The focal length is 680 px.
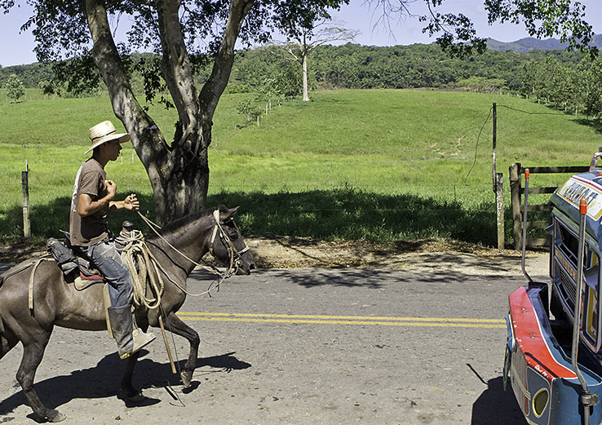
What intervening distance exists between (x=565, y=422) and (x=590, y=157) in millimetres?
43903

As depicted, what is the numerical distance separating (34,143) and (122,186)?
1492 inches

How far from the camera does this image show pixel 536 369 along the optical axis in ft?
13.3

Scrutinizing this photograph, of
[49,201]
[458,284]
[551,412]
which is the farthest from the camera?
[49,201]

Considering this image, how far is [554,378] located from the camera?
152 inches

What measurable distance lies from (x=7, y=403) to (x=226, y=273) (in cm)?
225

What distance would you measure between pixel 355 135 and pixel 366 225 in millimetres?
49143

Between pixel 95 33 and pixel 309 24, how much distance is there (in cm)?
538

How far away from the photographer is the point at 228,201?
2186 centimetres

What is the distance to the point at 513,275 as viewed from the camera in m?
11.1

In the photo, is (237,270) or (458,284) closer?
(237,270)

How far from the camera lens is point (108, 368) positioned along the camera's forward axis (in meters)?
6.87

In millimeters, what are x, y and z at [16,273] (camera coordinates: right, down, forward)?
(-2409, 519, 5743)

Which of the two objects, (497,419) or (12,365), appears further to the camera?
(12,365)

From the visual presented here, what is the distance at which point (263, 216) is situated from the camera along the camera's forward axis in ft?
59.2

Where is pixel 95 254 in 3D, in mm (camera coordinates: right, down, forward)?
(-1711, 346, 5641)

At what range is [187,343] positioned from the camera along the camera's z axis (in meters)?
7.60

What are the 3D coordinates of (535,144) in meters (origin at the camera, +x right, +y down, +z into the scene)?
(18.40, -5.31, 54.06)

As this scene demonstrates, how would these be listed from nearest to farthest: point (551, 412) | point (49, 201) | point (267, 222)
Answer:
point (551, 412)
point (267, 222)
point (49, 201)

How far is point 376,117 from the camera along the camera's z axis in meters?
78.6

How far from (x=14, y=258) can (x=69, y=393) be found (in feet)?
24.7

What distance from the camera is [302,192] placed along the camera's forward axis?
24068 millimetres

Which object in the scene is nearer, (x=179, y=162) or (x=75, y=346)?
(x=75, y=346)
